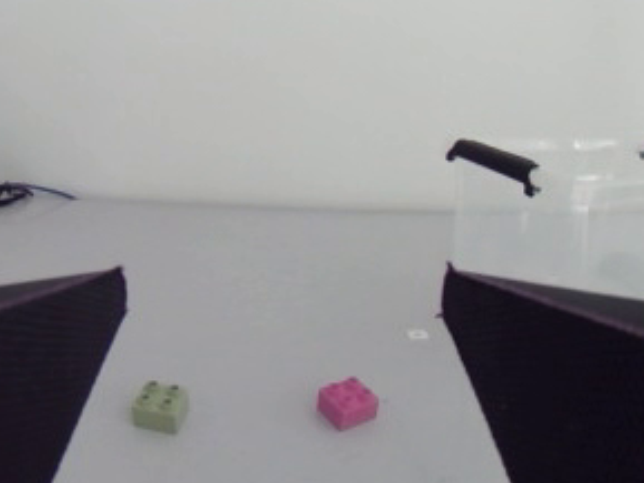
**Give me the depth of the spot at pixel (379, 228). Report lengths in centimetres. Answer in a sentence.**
The spot at pixel (379, 228) lies at roughly 74.8 cm from the camera.

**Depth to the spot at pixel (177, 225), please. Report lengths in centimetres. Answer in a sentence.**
The estimated depth of the spot at pixel (177, 225) from the camera is 69.9 cm.

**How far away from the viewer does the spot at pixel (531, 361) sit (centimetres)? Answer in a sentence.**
Along the camera's viewing axis, the spot at pixel (531, 361) is 7.7 cm out.

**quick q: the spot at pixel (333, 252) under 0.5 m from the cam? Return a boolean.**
False

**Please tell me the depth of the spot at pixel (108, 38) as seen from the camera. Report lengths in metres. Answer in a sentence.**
Along the camera's viewing axis, the spot at pixel (108, 38) is 0.688 m out.

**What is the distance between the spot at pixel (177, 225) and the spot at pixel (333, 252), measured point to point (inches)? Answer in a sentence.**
The 3D distance between the spot at pixel (177, 225) and the spot at pixel (333, 252) comes to 8.9 in.

